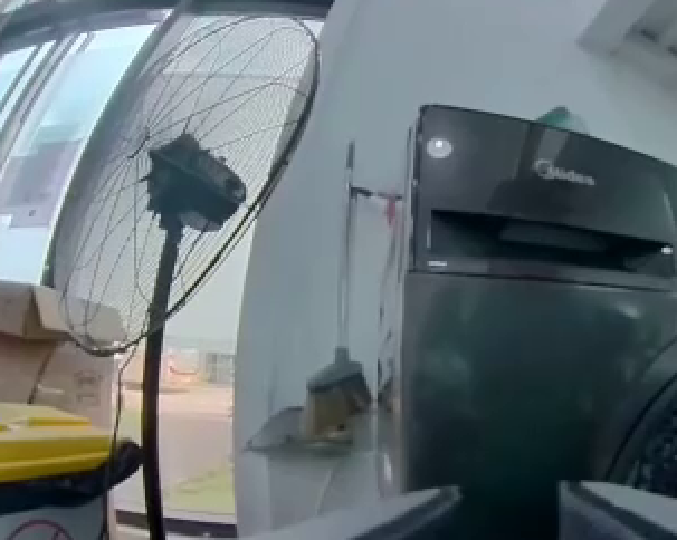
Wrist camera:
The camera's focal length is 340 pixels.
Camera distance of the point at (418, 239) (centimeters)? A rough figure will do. 19 cm.
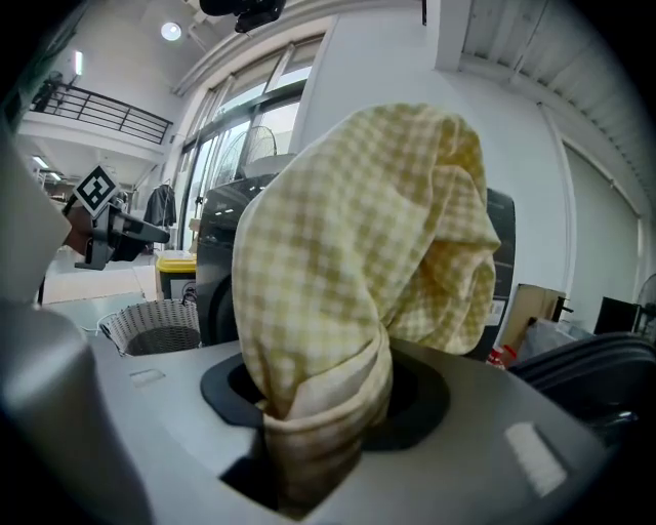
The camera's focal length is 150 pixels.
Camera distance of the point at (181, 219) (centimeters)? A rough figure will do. 220 cm.
